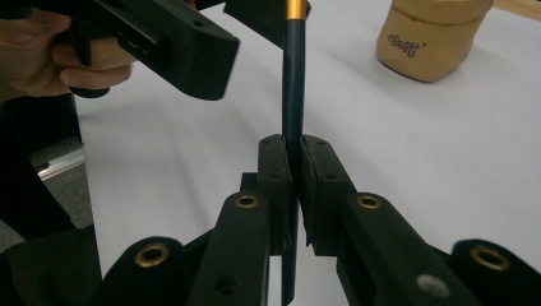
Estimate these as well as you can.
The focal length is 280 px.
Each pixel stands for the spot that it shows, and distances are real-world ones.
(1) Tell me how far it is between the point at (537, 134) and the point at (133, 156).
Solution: My estimate is 33.3 centimeters.
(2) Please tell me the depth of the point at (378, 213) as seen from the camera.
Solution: About 6.6 centimeters.
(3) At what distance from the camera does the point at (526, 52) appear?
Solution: It's 27.9 centimeters away.
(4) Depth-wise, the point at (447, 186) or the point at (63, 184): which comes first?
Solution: The point at (447, 186) is closer.
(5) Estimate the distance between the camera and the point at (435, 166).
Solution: 20.6 centimeters from the camera.
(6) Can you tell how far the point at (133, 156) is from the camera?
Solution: It's about 24.7 centimeters away.
